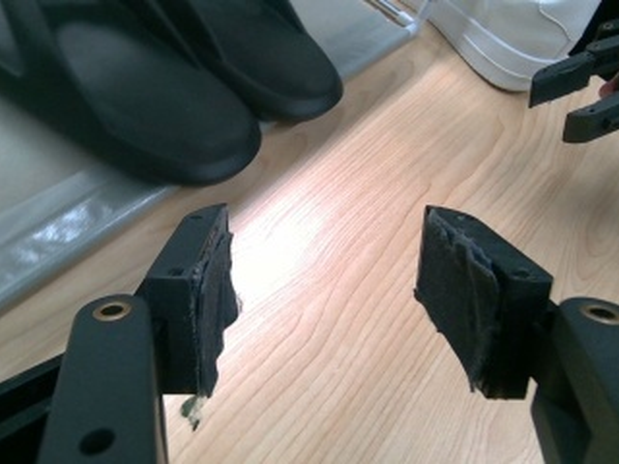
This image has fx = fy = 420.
[request] Okay, point column 378, row 49 versus point column 302, row 364: which one's closer to the camera?
[reply] Point column 302, row 364
[request] Okay, point column 395, row 107 versus point column 20, row 319: which one's closer to the camera?
[reply] Point column 20, row 319
[request] Okay, point column 513, row 231 versus point column 550, row 142: which one's closer to the camera?
[reply] Point column 513, row 231
[request] Camera distance of point column 190, row 406?
[reply] 200 millimeters
[request] Estimate the true distance between point column 395, row 107 and point column 190, row 406.
[reply] 290 millimeters
[request] Find the real distance, not the image one, between point column 378, row 49 and point column 513, row 231.
[reply] 206 millimeters
